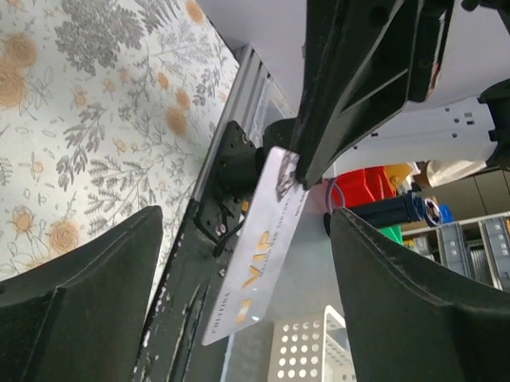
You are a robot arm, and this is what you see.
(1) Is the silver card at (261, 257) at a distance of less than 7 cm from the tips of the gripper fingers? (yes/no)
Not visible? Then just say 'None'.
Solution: yes
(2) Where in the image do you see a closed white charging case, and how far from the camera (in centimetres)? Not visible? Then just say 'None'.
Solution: None
